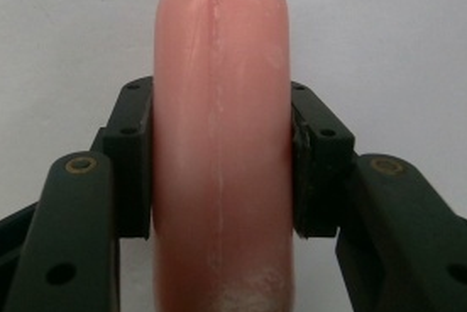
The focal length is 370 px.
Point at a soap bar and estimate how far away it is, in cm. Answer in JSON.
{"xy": [220, 95], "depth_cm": 7.6}
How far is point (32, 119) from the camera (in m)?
0.126
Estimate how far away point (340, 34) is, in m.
0.130
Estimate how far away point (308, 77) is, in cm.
12.9
